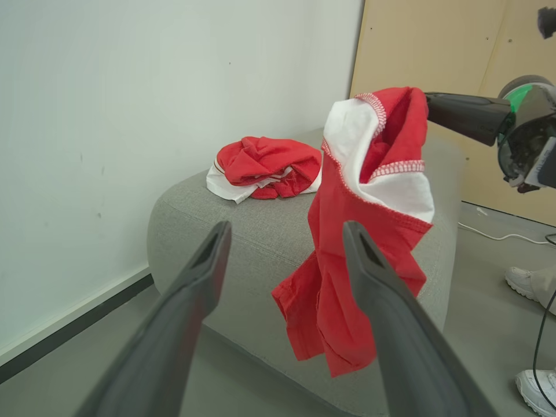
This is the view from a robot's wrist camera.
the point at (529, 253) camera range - 1042 millimeters
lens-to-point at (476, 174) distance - 1320 millimeters
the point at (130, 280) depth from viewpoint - 695 millimeters
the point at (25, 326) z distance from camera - 521 millimeters
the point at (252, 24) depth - 794 millimeters
